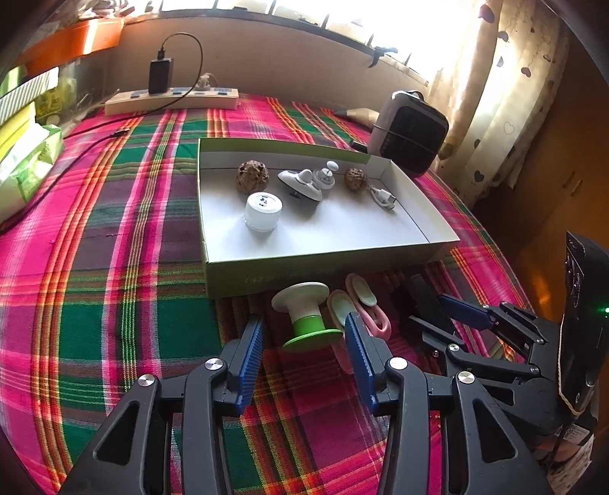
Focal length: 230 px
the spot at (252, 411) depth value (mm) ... 101
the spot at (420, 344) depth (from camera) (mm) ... 146
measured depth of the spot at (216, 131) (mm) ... 264
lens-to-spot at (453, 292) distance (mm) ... 211
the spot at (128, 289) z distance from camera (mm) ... 115
